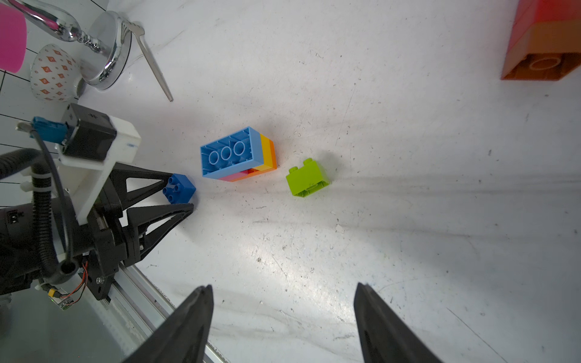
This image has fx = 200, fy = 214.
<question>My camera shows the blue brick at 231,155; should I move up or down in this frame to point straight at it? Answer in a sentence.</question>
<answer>In this camera frame, the fingers aim at the blue brick at 231,155 once they move up.</answer>
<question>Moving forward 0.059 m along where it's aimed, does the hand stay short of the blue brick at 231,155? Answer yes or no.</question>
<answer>Yes</answer>
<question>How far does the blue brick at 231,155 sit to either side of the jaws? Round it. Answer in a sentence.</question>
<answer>The lateral offset of the blue brick at 231,155 from the gripper fingertips is 0.05 m to the left.</answer>
